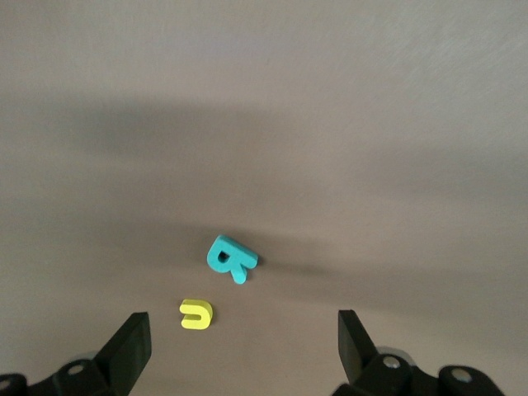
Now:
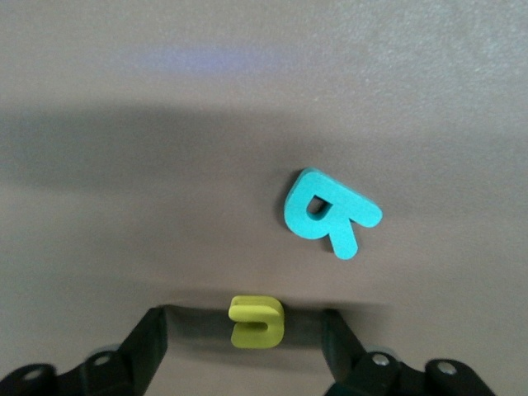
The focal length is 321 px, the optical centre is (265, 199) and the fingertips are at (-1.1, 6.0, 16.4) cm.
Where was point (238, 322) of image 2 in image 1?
[185, 314]
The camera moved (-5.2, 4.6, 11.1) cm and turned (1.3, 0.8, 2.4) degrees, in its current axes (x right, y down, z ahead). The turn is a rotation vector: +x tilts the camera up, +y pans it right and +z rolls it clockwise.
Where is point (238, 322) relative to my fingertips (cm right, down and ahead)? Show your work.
Match in image 1: (185, 314)
Lens distortion: small
Corrected for the turn = (185, 314) rotated by (-1.3, -0.8, -2.4) degrees = (185, 326)
Shift in x = 185 − 238 = -53 px
Pixels from centre = 185 − 265 = -80 px
Depth = (focal length × move right − pixels from centre × move ahead) ÷ shift = (321 × (-5.2) − (-80) × 11.1) ÷ (-53) = (-1669.2 − (-888)) ÷ (-53) = -781.2 ÷ (-53) = 14.7 cm
Right of the camera = (x − centre x) × depth ÷ focal length = (238 − 265) × 14.7 ÷ 321 = -1.2 cm
Down from the camera = (y − centre y) × depth ÷ focal length = (322 − 199) × 14.7 ÷ 321 = 5.6 cm
From the fingertips = (right, down, depth) − fingertips = (-1.2, 5.6, 14.7) − (-1.1, 6.0, 16.4) = (-0.1, -0.4, -1.7) cm
Between the fingers? yes
